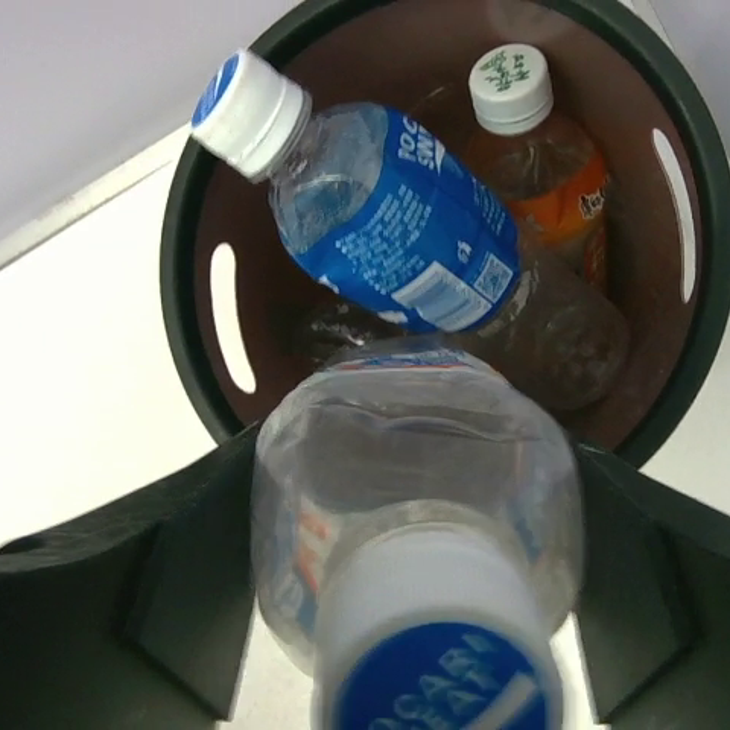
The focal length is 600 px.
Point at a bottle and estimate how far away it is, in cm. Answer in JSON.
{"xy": [417, 536], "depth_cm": 9.1}
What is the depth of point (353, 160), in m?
0.194
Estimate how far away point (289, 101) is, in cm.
18.2
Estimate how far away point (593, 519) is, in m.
0.114
